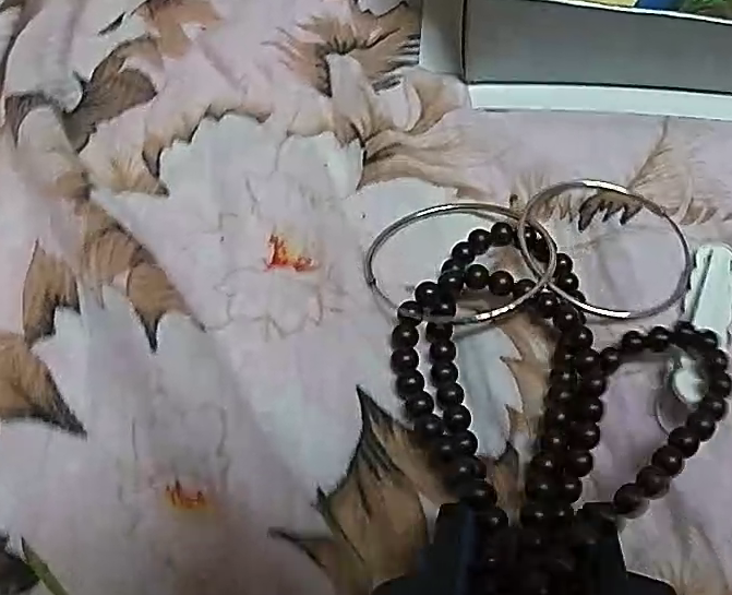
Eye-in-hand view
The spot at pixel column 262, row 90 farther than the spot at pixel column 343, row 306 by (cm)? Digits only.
5.2
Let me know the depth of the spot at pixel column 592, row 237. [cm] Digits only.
16.1
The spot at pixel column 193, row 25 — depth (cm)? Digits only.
23.4
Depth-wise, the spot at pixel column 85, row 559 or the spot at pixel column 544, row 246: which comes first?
spot at pixel column 85, row 559
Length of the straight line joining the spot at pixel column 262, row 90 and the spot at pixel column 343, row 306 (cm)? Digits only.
9.0
